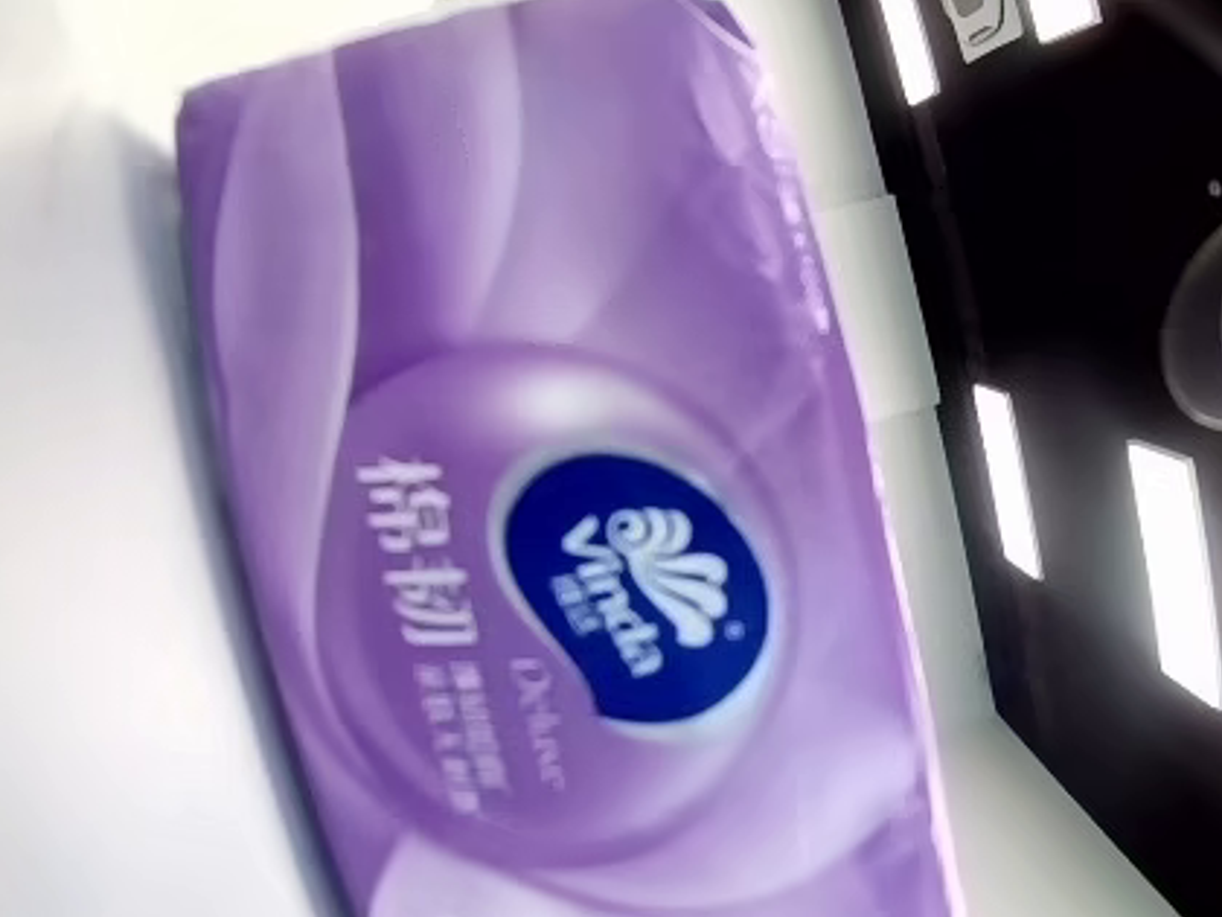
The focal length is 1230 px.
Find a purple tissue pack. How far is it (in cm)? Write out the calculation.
Pixel: (571, 574)
Opposite edges: (257, 608), (870, 468)
Span in the image = sqrt((870 - 257)^2 + (608 - 468)^2) = 629 px
Physical span ≈ 6.4 cm
Depth = focal length * physical span / span in the image = 1230 * 6.4 / 629 = 12.5 cm
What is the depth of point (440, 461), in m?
0.12
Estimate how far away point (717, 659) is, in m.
0.12
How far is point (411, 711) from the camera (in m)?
0.11
